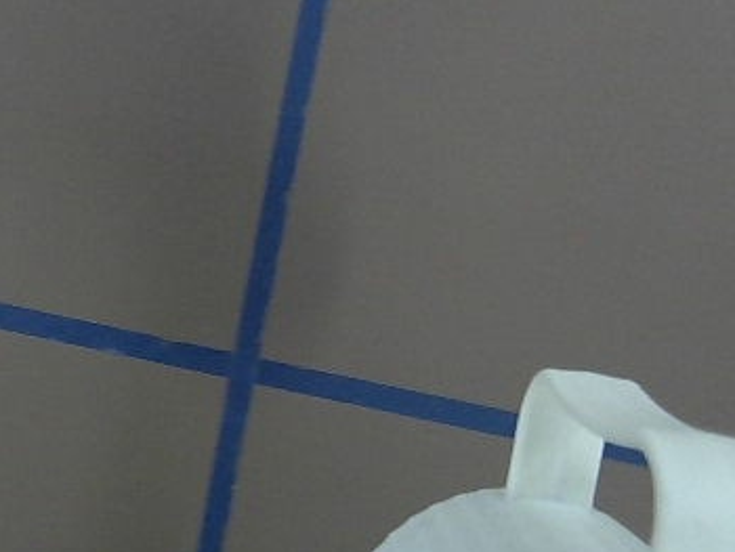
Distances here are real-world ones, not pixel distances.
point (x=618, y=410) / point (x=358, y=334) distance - 9 inches
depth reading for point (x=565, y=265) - 16 inches
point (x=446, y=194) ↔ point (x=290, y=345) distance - 3 inches
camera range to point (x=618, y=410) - 7 inches
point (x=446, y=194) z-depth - 16 inches
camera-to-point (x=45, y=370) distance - 15 inches
